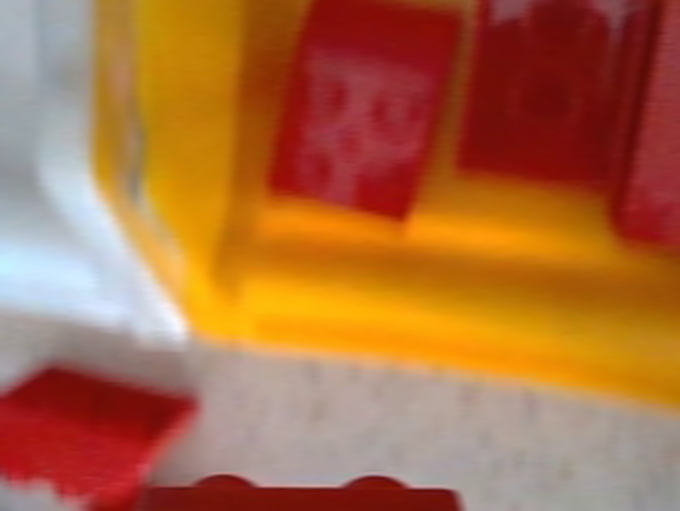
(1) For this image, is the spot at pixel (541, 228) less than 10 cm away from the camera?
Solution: no
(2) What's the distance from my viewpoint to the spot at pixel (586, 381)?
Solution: It's 16.7 cm away.
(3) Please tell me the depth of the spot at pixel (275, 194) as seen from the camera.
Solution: 18.2 cm from the camera.
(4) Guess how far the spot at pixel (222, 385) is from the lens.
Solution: Maybe 22.2 cm.
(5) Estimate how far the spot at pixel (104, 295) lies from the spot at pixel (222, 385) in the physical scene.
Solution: Around 5.1 cm, point to point.
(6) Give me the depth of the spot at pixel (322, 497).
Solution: Estimated at 8.0 cm.
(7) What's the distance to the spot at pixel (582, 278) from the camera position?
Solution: About 16.3 cm.
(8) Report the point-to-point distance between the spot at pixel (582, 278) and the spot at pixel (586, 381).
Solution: My estimate is 2.1 cm.
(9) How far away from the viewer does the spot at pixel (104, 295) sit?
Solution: Close to 18.4 cm.
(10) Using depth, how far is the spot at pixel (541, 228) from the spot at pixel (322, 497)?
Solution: About 11.8 cm.
